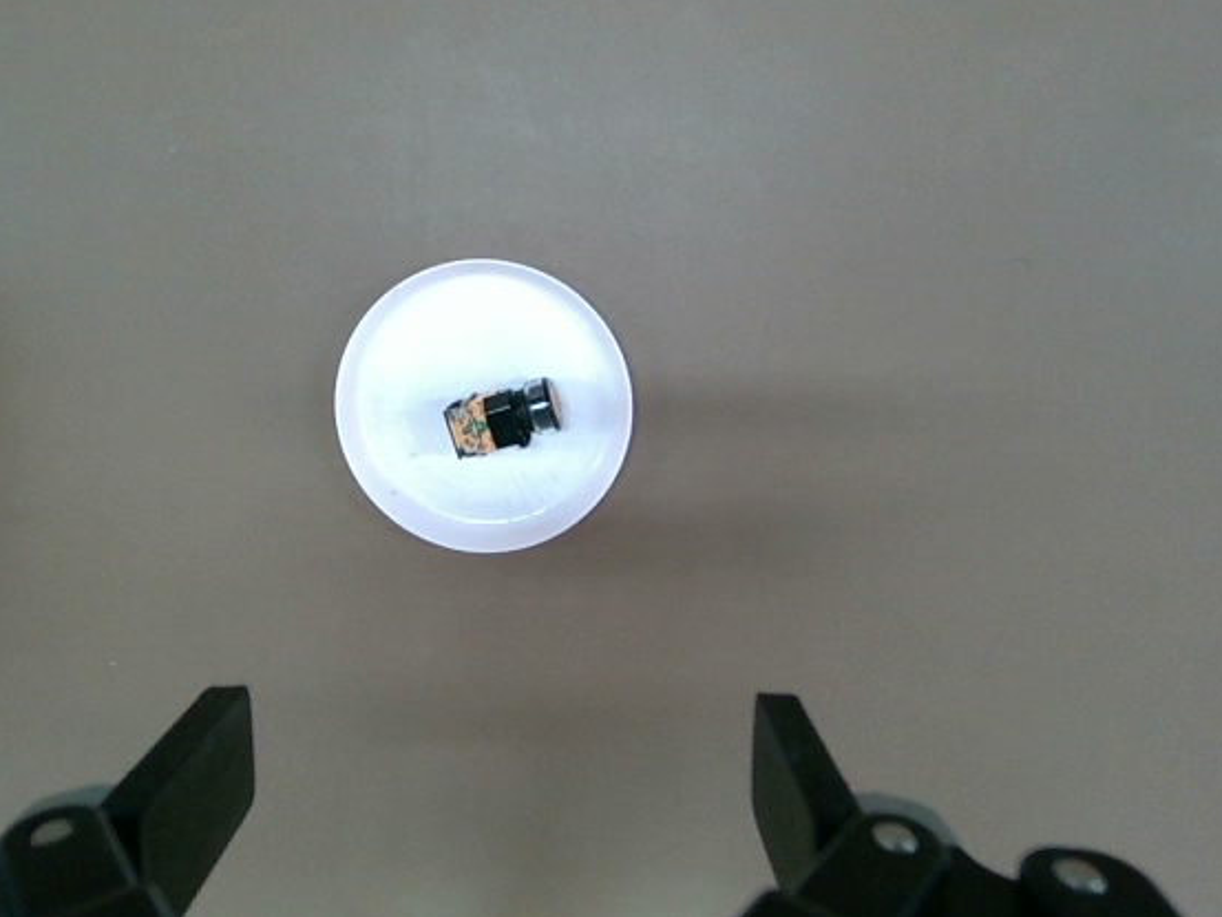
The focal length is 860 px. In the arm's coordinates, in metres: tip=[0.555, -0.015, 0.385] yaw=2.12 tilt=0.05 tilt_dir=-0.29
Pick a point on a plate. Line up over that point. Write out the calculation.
Plate: at (396, 467)
Going straight down, the gripper lands at: (565, 409)
Offset right in the picture ≈ -0.109 m
Offset up in the picture ≈ -0.039 m
Picture right, in the arm's axes = (cos(yaw), sin(yaw)) = (cos(2.12), sin(2.12)) = (-0.522, 0.853)
Picture up, in the arm's axes = (-sin(yaw), cos(yaw)) = (-0.853, -0.522)
Move = offset right × picture right + offset up × picture up = -0.109 × (-0.522, 0.853) + (-0.039) × (-0.853, -0.522) = (0.090, -0.073) m
Target = tip + move = (0.555, -0.015) + (0.090, -0.073) = (0.645, -0.088) m
Length of the move = √(0.090² + (-0.073)²) = 0.116 m
Lined up to begin with (within 0.02 m)? 0.116 ≥ 0.02, so no
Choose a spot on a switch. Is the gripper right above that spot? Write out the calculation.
Switch: at (502, 418)
Going straight down, the gripper lands at: (565, 409)
Offset right in the picture ≈ -0.037 m
Offset up in the picture ≈ -0.002 m
Picture right, in the arm's axes = (cos(yaw), sin(yaw)) = (cos(2.12), sin(2.12)) = (-0.522, 0.853)
Picture up, in the arm's axes = (-sin(yaw), cos(yaw)) = (-0.853, -0.522)
Move = offset right × picture right + offset up × picture up = -0.037 × (-0.522, 0.853) + (-0.002) × (-0.853, -0.522) = (0.021, -0.031) m
Target = tip + move = (0.555, -0.015) + (0.021, -0.031) = (0.576, -0.046) m
Length of the move = √(0.021² + (-0.031)²) = 0.037 m
Lined up (within 0.02 m)? 0.037 ≥ 0.02, so no
